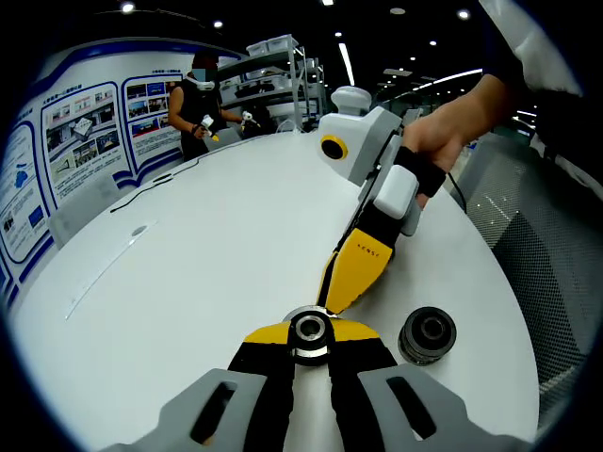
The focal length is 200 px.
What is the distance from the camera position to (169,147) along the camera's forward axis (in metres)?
1.773

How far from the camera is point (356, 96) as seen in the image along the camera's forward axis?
14.7 centimetres

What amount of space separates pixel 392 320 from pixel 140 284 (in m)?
0.280

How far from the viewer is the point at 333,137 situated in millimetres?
162

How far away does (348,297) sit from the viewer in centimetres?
11.2

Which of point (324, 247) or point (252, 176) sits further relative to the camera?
point (252, 176)

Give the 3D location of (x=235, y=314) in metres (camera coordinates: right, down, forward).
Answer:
(-0.061, 0.071, 0.153)

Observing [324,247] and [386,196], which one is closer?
[386,196]

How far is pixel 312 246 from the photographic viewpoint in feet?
0.734

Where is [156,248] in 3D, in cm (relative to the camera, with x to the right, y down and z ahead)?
(-23.3, 2.7, 24.8)

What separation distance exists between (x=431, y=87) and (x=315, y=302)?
7.155 metres

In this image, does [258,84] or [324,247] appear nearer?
[324,247]

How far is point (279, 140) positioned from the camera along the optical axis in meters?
1.064

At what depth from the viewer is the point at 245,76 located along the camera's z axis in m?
2.788

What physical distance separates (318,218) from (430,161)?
16.2cm

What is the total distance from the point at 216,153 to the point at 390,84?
6.203m

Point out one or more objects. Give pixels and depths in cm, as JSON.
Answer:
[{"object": "metal wheel", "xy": [311, 331], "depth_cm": 11.9}]

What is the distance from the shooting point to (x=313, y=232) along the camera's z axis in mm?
246
